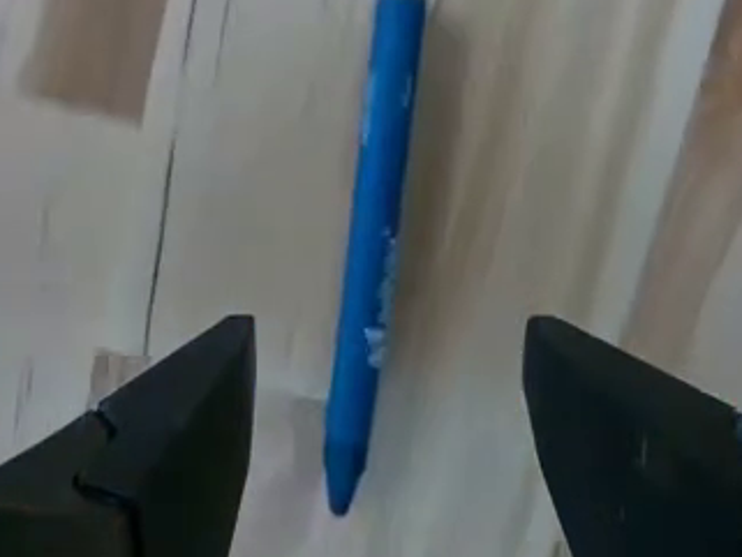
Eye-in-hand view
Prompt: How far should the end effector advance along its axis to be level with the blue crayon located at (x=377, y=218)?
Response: Something like 18 millimetres.

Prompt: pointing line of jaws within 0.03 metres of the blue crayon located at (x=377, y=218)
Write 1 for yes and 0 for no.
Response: 1

